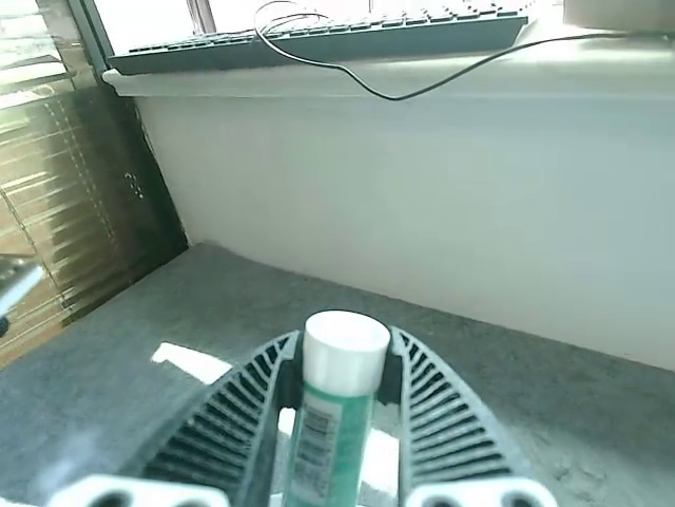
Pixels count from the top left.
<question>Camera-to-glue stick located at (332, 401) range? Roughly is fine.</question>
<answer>Approximately 5 inches.</answer>
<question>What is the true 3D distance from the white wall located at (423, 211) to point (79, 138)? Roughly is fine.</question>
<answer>Somewhere around 19 inches.</answer>
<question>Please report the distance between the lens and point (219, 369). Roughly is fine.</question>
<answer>Approximately 20 inches.</answer>
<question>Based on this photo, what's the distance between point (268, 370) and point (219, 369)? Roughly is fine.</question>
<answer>17 inches</answer>
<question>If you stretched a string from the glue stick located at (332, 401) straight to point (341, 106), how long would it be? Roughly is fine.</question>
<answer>Looks like 16 inches.</answer>
